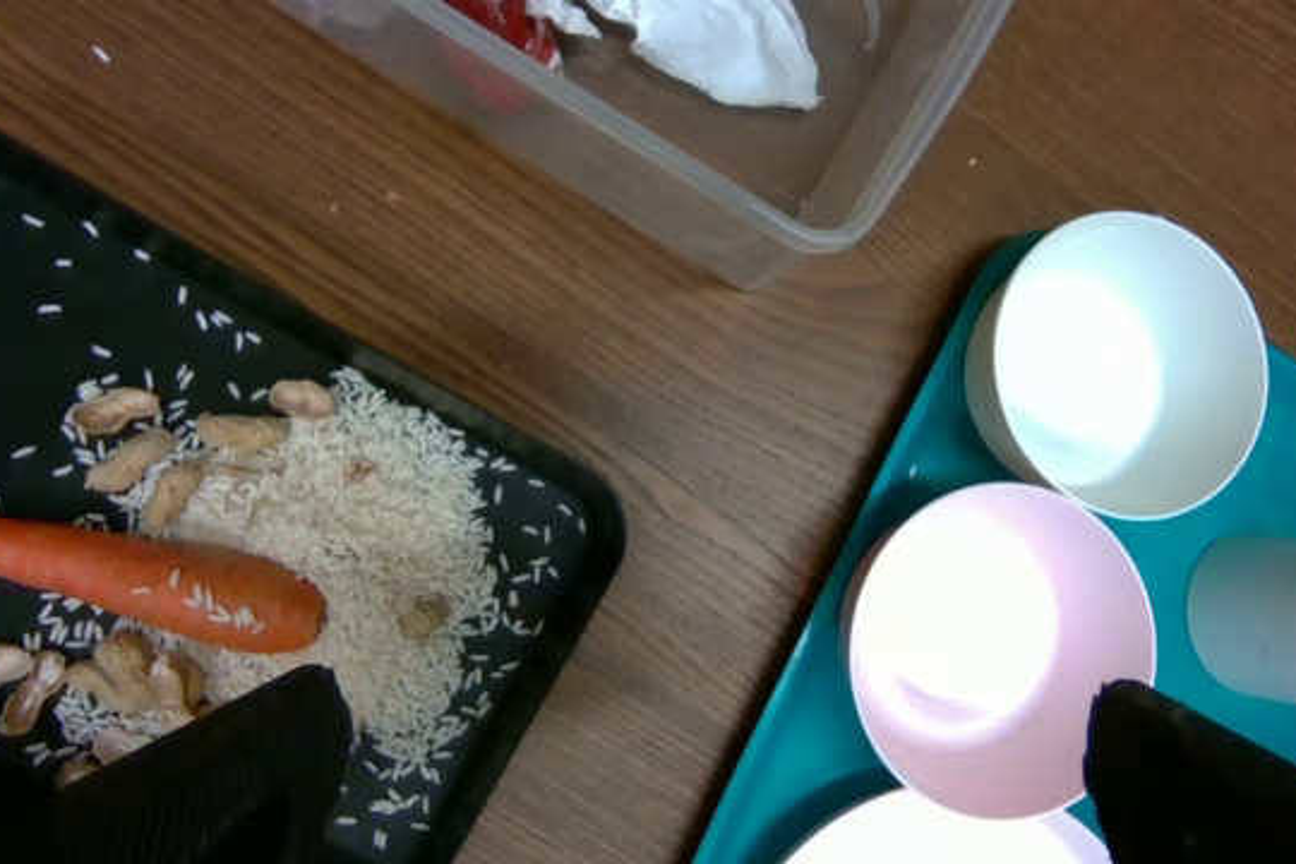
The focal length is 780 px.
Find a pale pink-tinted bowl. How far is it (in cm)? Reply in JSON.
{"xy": [999, 644], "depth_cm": 32.4}
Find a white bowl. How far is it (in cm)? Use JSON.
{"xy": [1119, 358], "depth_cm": 34.7}
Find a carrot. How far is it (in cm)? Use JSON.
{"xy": [142, 582], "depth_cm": 24.9}
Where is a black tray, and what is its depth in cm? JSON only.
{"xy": [46, 310], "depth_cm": 26.9}
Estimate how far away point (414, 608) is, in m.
0.279
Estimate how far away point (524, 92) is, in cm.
24.1
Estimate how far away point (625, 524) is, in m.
0.302
